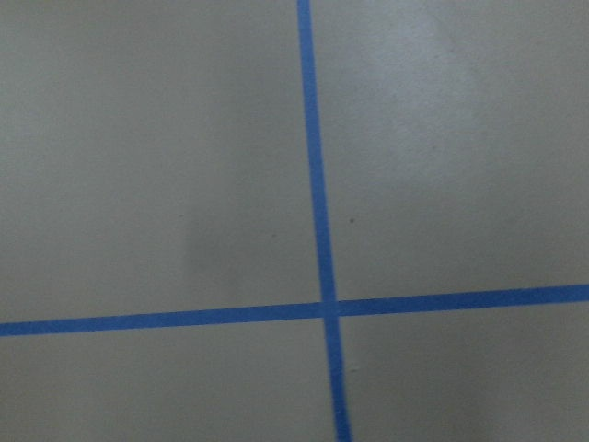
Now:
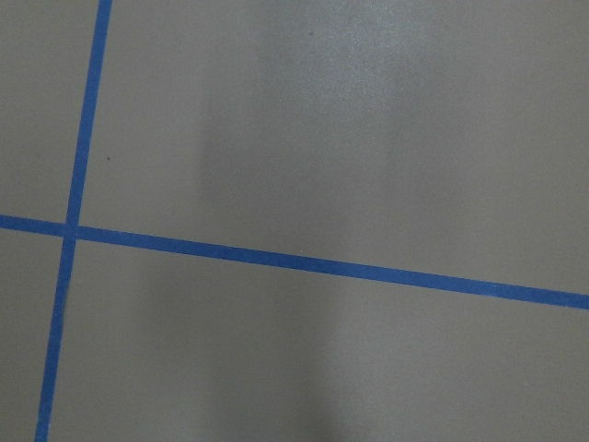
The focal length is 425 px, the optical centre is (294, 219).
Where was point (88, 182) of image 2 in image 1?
[336, 252]
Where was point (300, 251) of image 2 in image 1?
out of view
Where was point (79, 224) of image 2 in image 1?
[336, 299]
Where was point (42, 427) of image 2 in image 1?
out of view
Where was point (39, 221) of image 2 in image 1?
[291, 306]
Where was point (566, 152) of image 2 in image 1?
out of view
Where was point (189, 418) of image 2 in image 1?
out of view
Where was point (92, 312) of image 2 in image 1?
[376, 399]
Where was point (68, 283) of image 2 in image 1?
[339, 369]
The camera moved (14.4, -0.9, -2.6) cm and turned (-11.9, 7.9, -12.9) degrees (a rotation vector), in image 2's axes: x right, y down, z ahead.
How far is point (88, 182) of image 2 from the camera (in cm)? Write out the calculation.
In image 1: (336, 252)
Lens distortion: small
Corrected for the turn = (336, 252) rotated by (11.9, -7.9, 12.9) degrees = (279, 166)
Shift in x = 279 - 88 = 191 px
Pixels from centre = 279 - 294 = -15 px
Depth = (focal length * move right - pixels from centre * move ahead) / shift = (425 * 14.4 - (-15) * (-2.6)) / 191 = (6120 - 39) / 191 = 6081 / 191 = 31.8 cm
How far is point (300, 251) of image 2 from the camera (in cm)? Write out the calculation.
In image 1: out of view, so can't triangulate
Depth by eye: about 30.9 cm
